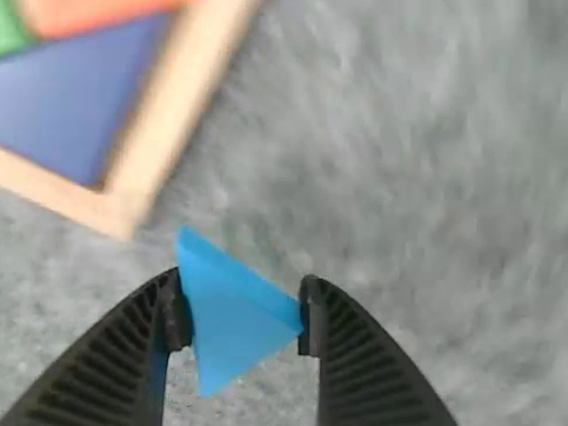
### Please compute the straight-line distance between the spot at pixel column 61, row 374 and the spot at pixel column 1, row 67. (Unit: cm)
7.5 centimeters.

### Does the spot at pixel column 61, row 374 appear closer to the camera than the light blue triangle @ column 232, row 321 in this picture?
Yep.

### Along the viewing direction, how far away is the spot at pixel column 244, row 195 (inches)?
5.7 inches.

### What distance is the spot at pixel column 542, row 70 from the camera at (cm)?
13.8 centimeters.

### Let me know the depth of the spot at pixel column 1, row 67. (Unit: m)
0.121 meters.

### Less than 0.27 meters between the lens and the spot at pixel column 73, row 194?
Yep.

